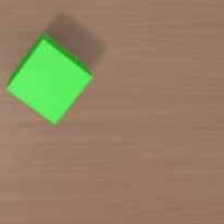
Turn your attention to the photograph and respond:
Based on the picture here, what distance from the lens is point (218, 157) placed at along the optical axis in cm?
46.9

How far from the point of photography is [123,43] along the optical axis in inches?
16.51

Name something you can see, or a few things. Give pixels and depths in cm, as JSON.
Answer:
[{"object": "block", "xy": [49, 78], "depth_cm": 36.5}]

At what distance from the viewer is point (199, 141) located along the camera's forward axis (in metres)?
0.460

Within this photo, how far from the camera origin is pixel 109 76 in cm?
42.6

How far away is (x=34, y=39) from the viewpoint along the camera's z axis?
40.5 centimetres

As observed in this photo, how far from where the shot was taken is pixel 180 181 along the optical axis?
470mm
